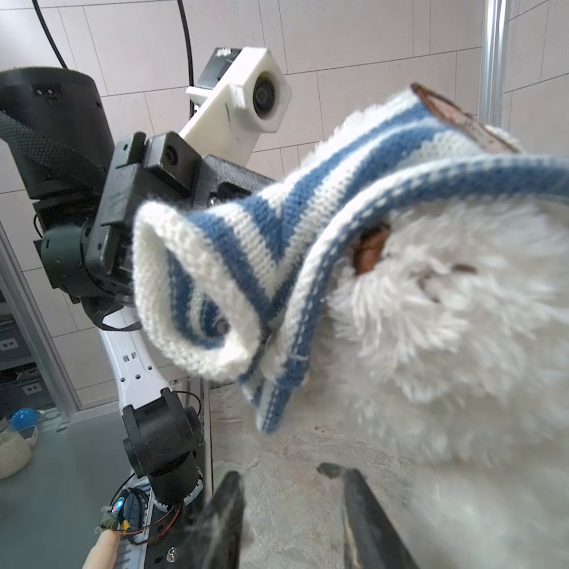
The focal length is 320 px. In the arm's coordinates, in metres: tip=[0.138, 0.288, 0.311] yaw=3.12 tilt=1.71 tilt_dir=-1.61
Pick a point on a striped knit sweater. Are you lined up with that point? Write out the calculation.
Striped knit sweater: pixel (234, 265)
Going straight down, the gripper lands at: (282, 489)
Gap right in the image ~ -0.002 m
Gap up in the image ~ 0.003 m
Image right, in the arm's axes = (cos(yaw), sin(yaw)) = (cos(3.12), sin(3.12)) = (-1.000, 0.022)
Image up, in the arm's axes = (-sin(yaw), cos(yaw)) = (-0.022, -1.000)
Move = gap right * image right + gap up * image up = -0.002 * (-1.000, 0.022) + 0.003 * (-0.022, -1.000) = (0.002, -0.003) m
Target = tip + move = (0.138, 0.288) + (0.002, -0.003) = (0.140, 0.285) m
Distance to move = sqrt(0.002**2 + (-0.003)**2) = 0.004 m
Lined up (within 0.02 m)? 0.004 < 0.02, so yes
